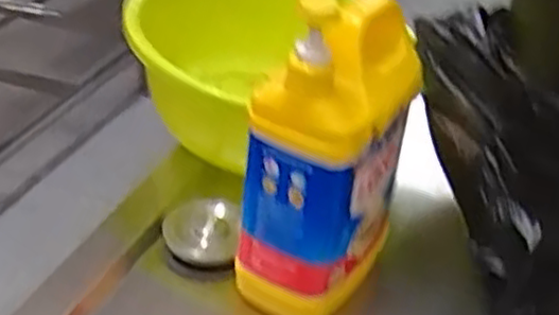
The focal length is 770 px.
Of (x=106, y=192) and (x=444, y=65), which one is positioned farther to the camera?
(x=106, y=192)

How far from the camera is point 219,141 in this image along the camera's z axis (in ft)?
2.498

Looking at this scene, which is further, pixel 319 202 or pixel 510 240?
pixel 510 240

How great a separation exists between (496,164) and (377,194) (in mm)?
108

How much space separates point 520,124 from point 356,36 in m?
0.165

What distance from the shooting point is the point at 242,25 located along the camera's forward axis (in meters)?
1.097

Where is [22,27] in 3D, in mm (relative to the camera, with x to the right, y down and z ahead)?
(-810, -413, 2463)

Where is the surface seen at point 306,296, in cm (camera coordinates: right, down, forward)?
(2.2, 11.2, 62.0)

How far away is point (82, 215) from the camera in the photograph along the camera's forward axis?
6.920ft

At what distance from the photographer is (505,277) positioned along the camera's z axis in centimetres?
63.5

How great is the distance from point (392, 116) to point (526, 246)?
0.171 metres

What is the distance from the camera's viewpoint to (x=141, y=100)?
2.394 meters

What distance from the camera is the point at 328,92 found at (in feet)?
1.750

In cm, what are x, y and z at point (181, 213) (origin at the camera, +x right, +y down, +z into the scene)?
(-9.1, 5.3, 72.7)

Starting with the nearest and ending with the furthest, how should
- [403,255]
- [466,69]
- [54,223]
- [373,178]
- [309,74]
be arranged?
1. [309,74]
2. [373,178]
3. [466,69]
4. [403,255]
5. [54,223]

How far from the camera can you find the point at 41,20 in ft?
8.023

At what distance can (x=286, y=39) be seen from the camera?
1.052 m

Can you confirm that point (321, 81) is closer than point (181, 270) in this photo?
Yes

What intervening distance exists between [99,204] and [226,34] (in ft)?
3.779

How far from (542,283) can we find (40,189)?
173.2cm

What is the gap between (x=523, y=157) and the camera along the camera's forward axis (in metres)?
0.619

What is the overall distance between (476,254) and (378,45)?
0.212m

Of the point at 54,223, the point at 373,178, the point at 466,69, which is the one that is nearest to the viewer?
the point at 373,178
